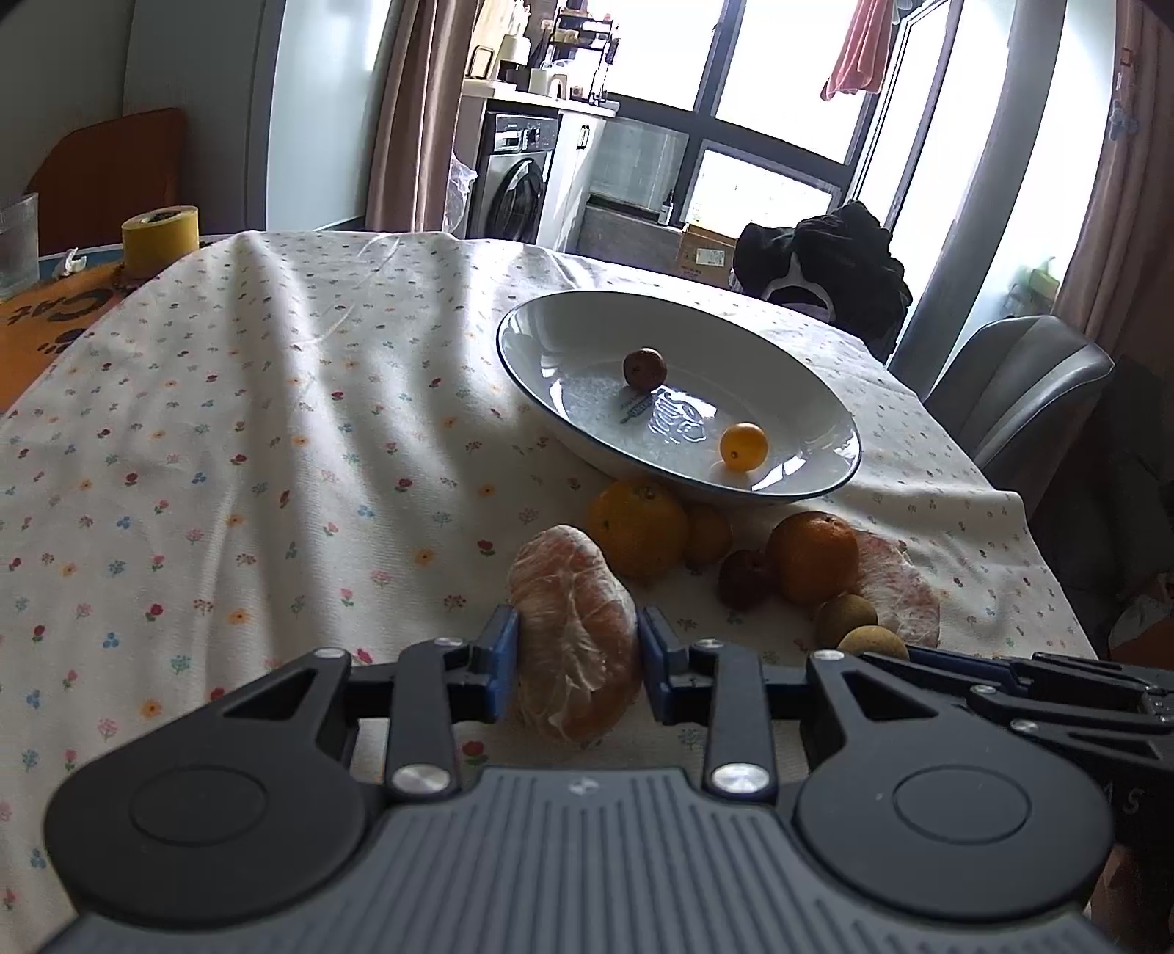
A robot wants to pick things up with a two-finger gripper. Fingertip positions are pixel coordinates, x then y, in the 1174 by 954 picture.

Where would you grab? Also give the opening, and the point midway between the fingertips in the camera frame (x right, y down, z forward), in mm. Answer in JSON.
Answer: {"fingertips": [[702, 436], [773, 478]], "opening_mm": 44, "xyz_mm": [82, -17, 277]}

